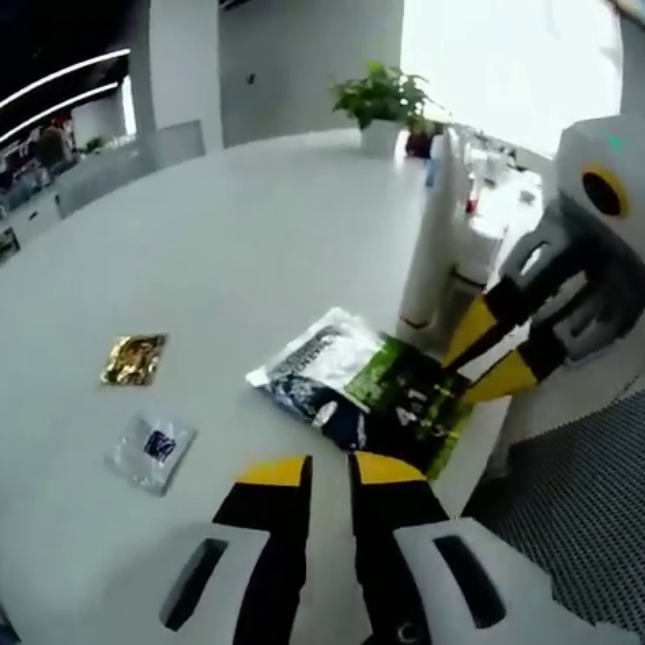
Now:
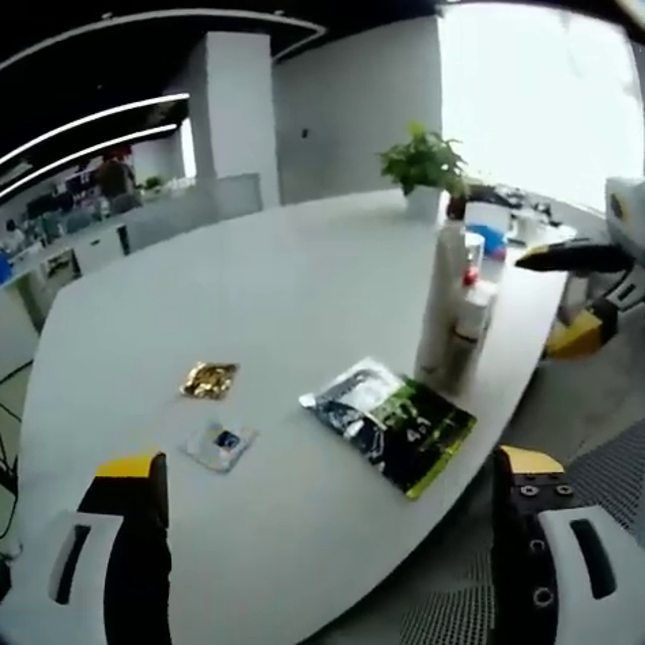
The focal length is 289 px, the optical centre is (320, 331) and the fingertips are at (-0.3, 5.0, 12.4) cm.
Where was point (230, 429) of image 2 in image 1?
[161, 428]
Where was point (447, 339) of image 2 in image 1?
[444, 284]
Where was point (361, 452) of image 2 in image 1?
[337, 446]
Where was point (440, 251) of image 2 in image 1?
[440, 166]
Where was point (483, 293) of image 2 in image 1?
[490, 223]
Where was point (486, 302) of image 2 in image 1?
[498, 234]
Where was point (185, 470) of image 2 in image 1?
[118, 491]
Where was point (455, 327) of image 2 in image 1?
[456, 267]
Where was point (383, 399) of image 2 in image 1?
[359, 367]
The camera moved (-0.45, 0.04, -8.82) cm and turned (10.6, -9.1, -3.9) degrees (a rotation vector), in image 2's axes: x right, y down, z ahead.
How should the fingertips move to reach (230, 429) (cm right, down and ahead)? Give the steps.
Match in image 1: (161, 428)
Lens distortion: large, but it mostly cancels out here
With the camera's turn undone = (161, 428) rotated by (-10.6, 9.1, 3.9) degrees = (199, 472)
Disparity in y = 472 − 429 = 43 px
Pixels from centre = 472 − 331 = 141 px
Depth = (focal length × move down − pixels from centre × move ahead) / disparity = (289 × 0.04 − 141 × (-8.82)) / 43 = (11.56 − (-1243.62)) / 43 = 1255.18 / 43 = 29.2 cm
Right of the camera ≈ -9.8 cm
Down from the camera ≈ 10.6 cm
From the fingertips = (right, down, depth) − fingertips = (-9.8, 10.6, 29.2) − (-0.3, 5.0, 12.4) = (-9.5, 5.6, 16.8) cm
Would closing now pinch that exact spot? no
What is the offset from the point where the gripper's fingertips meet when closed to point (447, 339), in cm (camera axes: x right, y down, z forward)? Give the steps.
Match in image 1: (444, 284)
Lens distortion: small
With the camera's turn undone = (444, 284) rotated by (-10.6, 9.1, 3.9) degrees = (503, 347)
Disparity in x = 503 − 447 = 56 px
Pixels from centre = 503 − 320 = 183 px
Depth = (focal length × move right − pixels from centre × move ahead) / disparity = (289 × (-0.45) − 183 × (-8.82)) / 56 = (-130.05 − (-1614.06)) / 56 = 1484.01 / 56 = 26.5 cm
Right of the camera ≈ 12.4 cm
Down from the camera ≈ 0.8 cm
From the fingertips = (right, down, depth) − fingertips = (12.4, 0.8, 26.5) − (-0.3, 5.0, 12.4) = (12.7, -4.2, 14.1) cm
Would closing now pinch that exact spot? no
